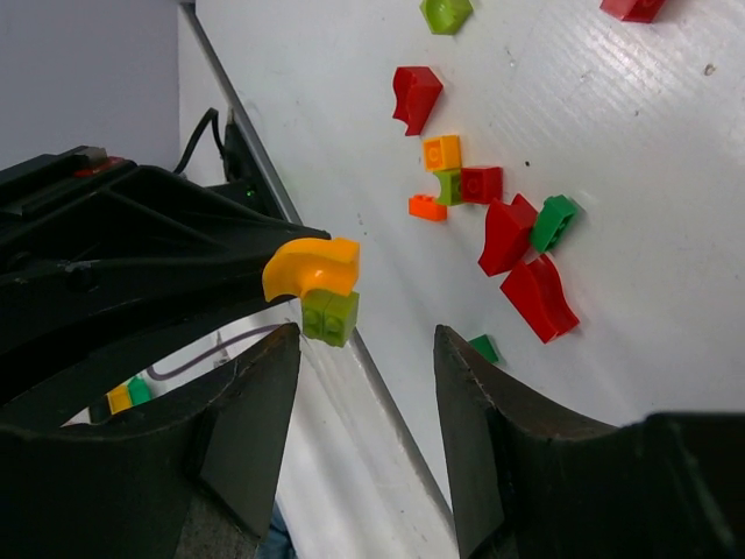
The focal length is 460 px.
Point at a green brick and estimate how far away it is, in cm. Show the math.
Location: (557, 214)
Opposite edges: (535, 248), (566, 198)
Span in the image = √((566 - 535)² + (248 - 198)²) = 59 px
Physical span ≈ 2.4 cm
Depth = focal length × physical span / span in the image = 460 × 2.4 / 59 = 18.7 cm
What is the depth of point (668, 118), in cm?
14.4
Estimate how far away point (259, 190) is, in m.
0.456
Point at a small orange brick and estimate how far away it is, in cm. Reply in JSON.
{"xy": [423, 206], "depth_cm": 25.1}
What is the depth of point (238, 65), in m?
0.461
